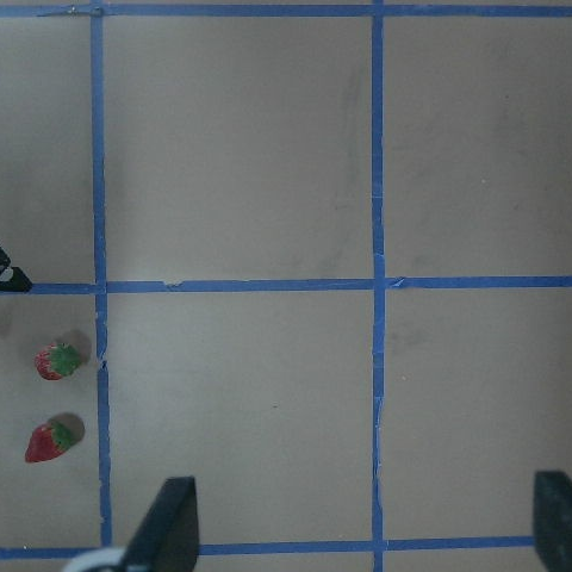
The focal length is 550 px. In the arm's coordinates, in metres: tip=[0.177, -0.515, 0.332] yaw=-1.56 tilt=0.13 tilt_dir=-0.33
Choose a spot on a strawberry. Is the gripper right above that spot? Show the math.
Strawberry: pixel (57, 360)
Going straight down, the gripper lands at: (322, 359)
Gap right in the image: about -0.225 m
Gap up in the image: about 0.006 m
Image right, in the arm's axes = (cos(yaw), sin(yaw)) = (cos(-1.56), sin(-1.56)) = (0.011, -1.000)
Image up, in the arm's axes = (-sin(yaw), cos(yaw)) = (1.000, 0.011)
Move = gap right * image right + gap up * image up = -0.225 * (0.011, -1.000) + 0.006 * (1.000, 0.011) = (0.004, 0.225) m
Target = tip + move = (0.177, -0.515) + (0.004, 0.225) = (0.181, -0.290) m
Length of the move = sqrt(0.004^2 + 0.225^2) = 0.225 m
Lined up (within 0.02 m)? 0.225 >= 0.02, so no
